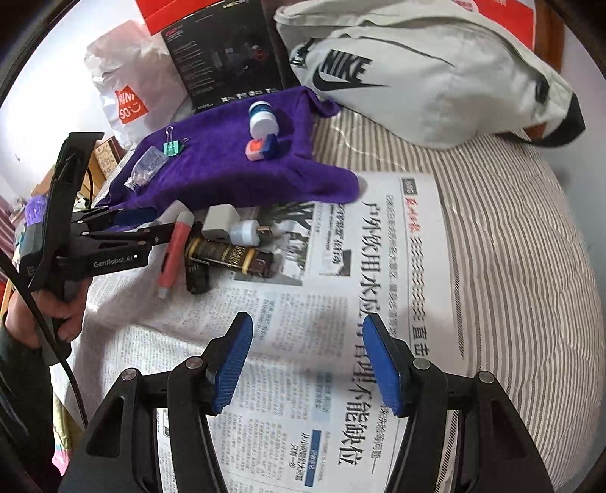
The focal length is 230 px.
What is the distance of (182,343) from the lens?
0.492ft

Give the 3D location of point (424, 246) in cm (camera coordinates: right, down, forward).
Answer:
(9.2, -0.9, 16.9)

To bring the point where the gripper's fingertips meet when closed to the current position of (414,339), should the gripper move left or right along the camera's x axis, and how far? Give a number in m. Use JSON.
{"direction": "right", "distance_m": 0.071}

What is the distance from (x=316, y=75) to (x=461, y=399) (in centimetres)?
39.2

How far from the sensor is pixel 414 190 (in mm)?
189

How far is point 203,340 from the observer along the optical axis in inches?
6.29

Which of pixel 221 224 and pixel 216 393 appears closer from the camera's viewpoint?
pixel 216 393

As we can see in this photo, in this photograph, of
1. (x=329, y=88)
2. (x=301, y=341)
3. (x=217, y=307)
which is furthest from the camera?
(x=329, y=88)

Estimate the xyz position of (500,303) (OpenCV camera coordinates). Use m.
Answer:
(0.155, 0.037, 0.138)

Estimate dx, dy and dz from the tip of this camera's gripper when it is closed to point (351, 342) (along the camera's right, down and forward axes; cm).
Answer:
(2.7, 1.9, 1.6)

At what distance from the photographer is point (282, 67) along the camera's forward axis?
317mm

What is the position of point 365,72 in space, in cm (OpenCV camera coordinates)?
(6.8, -22.0, 20.6)

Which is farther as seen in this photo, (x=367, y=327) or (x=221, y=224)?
(x=221, y=224)

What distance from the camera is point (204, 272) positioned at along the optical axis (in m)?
0.190

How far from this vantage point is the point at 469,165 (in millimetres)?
212

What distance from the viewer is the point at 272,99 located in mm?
297

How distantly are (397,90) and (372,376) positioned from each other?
270 mm

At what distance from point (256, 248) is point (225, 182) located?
7.5cm

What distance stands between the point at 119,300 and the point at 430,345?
30.6 cm

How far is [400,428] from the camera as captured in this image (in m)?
0.112

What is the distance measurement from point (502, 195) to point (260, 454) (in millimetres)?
330

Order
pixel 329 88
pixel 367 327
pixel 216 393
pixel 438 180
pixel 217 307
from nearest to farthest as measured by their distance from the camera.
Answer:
pixel 216 393
pixel 367 327
pixel 217 307
pixel 438 180
pixel 329 88

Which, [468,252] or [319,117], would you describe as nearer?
[468,252]

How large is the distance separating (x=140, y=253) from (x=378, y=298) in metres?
0.185

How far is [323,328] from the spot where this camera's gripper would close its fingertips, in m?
0.030

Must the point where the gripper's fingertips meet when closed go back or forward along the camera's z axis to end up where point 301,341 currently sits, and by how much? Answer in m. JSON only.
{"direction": "forward", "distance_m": 0.021}

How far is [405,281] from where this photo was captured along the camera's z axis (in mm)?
161
